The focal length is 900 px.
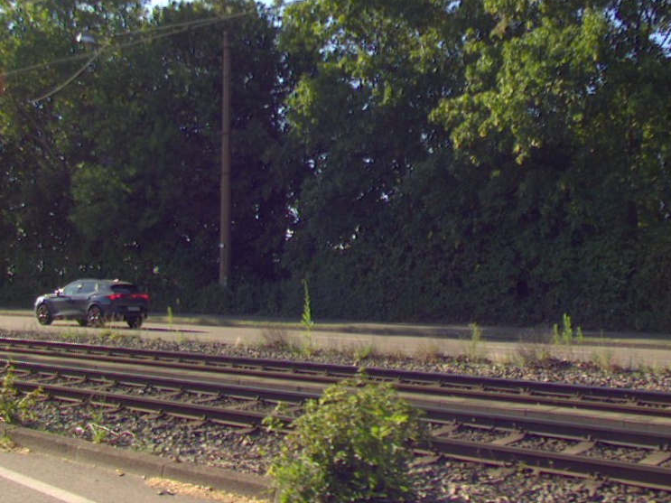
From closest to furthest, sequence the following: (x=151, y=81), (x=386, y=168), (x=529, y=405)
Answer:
(x=529, y=405) < (x=386, y=168) < (x=151, y=81)

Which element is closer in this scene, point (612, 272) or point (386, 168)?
point (612, 272)

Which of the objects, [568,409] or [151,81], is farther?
[151,81]

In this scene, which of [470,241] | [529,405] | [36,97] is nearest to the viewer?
[529,405]

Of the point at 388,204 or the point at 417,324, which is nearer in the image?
the point at 417,324

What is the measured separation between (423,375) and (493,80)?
20.0 metres

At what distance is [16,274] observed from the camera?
46147mm

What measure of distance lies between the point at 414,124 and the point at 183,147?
10345 mm

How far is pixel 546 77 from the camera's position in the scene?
85.5ft

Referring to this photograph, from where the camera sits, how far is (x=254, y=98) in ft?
137

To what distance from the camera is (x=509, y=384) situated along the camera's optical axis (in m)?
11.9

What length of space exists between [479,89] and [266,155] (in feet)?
35.0

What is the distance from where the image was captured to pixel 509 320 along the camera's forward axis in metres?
29.5

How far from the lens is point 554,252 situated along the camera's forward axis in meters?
28.7

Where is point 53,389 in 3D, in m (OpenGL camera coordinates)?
(-3.35, -1.59, -10.57)

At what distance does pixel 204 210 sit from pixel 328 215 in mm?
7920

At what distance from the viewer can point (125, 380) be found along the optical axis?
1204cm

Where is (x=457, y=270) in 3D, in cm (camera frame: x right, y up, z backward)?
(428, -64, -3206)

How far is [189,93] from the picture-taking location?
3976cm

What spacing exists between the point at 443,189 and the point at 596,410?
70.7 feet

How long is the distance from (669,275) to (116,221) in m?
22.6

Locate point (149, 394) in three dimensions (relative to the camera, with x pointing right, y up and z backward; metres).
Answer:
(-2.39, -1.77, -11.43)

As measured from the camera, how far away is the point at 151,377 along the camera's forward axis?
12599 mm
